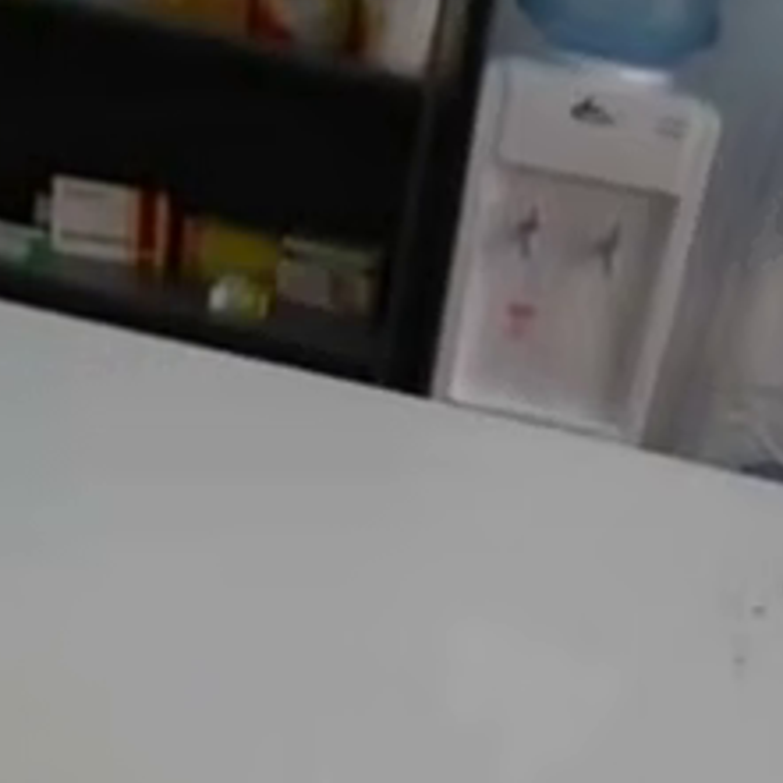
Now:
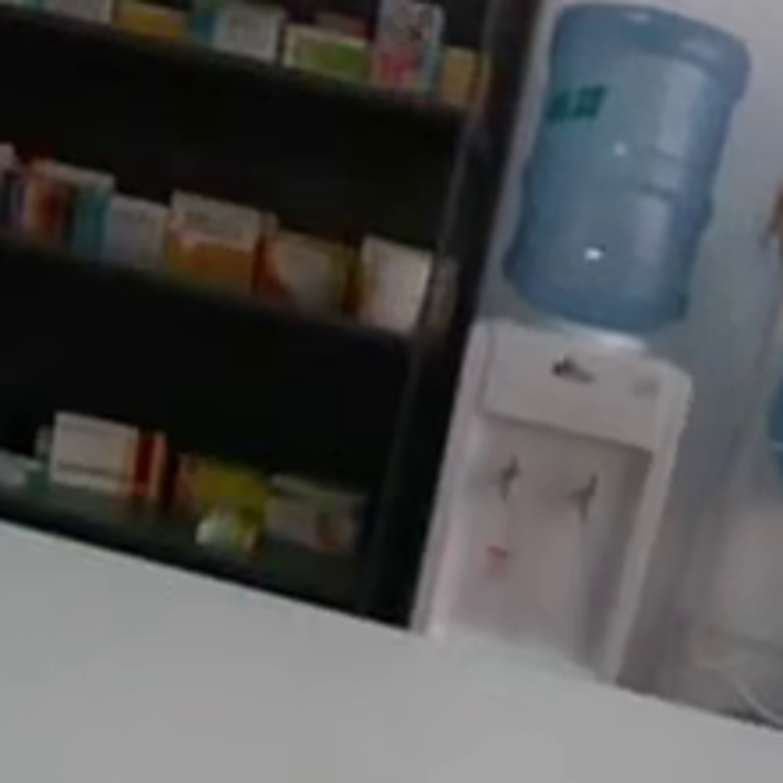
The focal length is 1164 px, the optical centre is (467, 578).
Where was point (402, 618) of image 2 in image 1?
[421, 383]
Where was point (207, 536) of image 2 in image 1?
[219, 303]
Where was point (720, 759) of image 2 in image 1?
[753, 525]
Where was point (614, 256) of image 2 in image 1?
out of view
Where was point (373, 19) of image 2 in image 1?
out of view
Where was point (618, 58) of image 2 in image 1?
out of view
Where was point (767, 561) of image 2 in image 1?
out of view
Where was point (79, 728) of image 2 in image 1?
[121, 518]
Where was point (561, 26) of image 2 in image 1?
out of view
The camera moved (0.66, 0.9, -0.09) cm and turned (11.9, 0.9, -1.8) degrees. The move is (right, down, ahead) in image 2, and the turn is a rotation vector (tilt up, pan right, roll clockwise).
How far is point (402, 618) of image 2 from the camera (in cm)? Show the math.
In image 1: (421, 383)
Lens distortion: small
Corrected for the turn = (421, 383) rotated by (-11.9, -0.9, 1.8) degrees = (406, 625)
Parallax in y = 625 - 618 = 7 px, too small to triangulate
Depth by eye: about 174.8 cm
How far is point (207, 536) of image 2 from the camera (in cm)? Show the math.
In image 1: (219, 303)
Lens distortion: small
Corrected for the turn = (219, 303) rotated by (-11.9, -0.9, 1.8) degrees = (212, 541)
Parallax in x = 212 - 207 = 5 px, too small to triangulate
Depth by eye: about 174.7 cm
